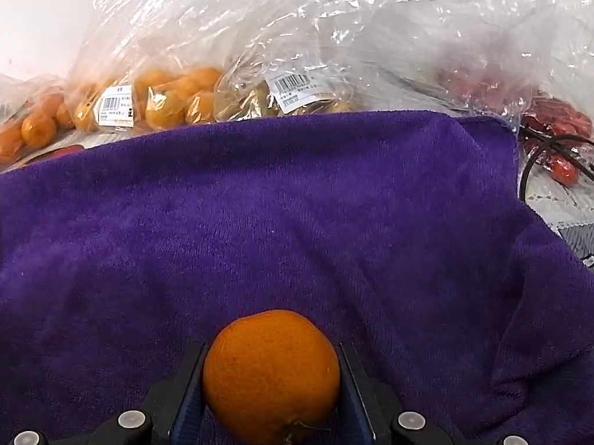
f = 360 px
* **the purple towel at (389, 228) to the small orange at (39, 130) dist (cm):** 35.1
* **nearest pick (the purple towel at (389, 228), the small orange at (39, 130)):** purple towel
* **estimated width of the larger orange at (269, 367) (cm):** 3.9
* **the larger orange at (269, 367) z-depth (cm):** 9.3
